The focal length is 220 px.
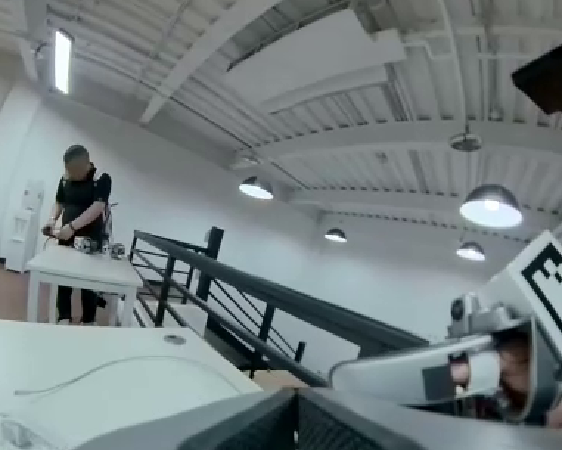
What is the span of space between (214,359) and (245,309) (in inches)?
136.12

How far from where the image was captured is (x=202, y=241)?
12.574 feet

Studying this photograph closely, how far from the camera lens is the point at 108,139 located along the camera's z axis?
112.01 inches

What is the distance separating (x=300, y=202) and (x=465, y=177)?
128.95 inches

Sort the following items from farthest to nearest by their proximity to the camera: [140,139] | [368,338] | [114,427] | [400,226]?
[400,226] → [140,139] → [368,338] → [114,427]

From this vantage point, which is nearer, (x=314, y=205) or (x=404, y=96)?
(x=404, y=96)

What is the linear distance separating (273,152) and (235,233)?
168.8cm

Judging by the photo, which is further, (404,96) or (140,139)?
(140,139)

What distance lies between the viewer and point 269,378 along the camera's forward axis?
10.266 ft

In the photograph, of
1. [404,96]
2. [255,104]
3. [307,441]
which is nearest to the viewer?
[307,441]

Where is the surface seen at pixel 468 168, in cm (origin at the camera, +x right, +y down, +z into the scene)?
(233.7, -83.0, 237.2)

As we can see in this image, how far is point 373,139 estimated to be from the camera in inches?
95.12

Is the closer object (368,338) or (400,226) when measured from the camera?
(368,338)

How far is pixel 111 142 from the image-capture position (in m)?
2.88

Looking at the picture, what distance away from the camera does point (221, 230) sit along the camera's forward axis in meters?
3.02

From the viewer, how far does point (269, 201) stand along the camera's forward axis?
484.0cm

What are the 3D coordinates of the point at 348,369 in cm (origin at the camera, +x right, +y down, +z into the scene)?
(3.9, 7.9, 10.3)

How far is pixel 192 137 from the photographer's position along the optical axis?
3.70 meters

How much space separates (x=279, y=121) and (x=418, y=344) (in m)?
3.15

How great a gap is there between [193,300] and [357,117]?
255.6 centimetres

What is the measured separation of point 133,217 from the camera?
310.0cm

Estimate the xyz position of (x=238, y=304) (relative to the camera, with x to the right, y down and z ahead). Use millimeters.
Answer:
(-697, 1260, 3356)

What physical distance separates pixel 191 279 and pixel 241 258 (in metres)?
1.70
